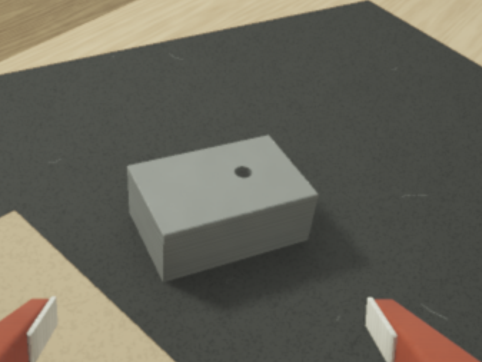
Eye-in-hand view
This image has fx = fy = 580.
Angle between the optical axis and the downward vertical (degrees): 50°
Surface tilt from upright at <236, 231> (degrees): 0°
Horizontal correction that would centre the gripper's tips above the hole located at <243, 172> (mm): 130 mm
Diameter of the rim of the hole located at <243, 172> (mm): 9 mm
